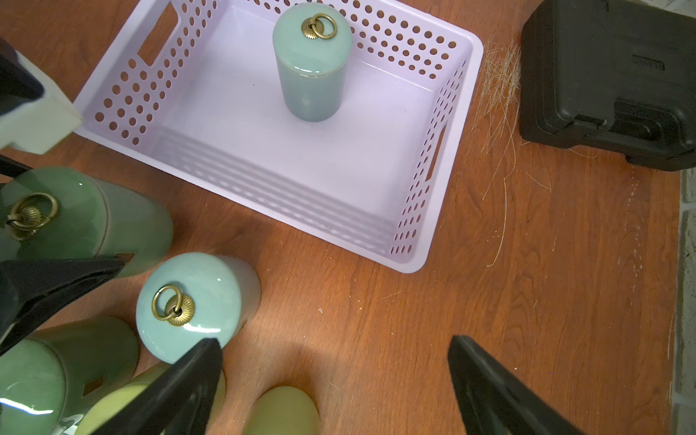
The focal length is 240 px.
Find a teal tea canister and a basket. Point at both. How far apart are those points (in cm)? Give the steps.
Teal tea canister: pixel (313, 40), depth ~ 23.2 cm
Basket: pixel (349, 177), depth ~ 30.7 cm
Difference across the image ~ 11.8 cm
Depth difference = 30.7 - 23.2 = 7.5 cm
Distance = sqrt(difference across the image**2 + depth difference**2) = sqrt(11.8**2 + 7.5**2) = 14.0 cm
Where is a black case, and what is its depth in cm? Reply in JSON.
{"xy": [607, 94], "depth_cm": 28.9}
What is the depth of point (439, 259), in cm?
30.1
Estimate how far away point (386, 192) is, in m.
0.307
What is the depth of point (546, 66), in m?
0.308
